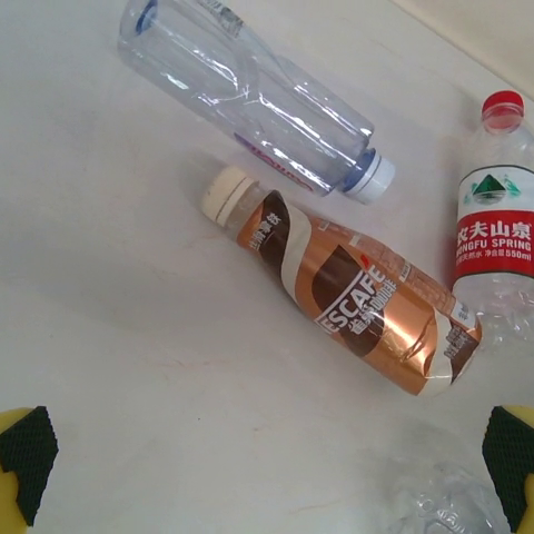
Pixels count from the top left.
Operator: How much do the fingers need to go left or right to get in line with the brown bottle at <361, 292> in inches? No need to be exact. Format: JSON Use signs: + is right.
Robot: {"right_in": 2}
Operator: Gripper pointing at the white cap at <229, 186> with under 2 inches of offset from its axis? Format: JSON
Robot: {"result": true}
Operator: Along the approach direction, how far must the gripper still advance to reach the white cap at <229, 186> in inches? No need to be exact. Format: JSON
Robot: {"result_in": 6}
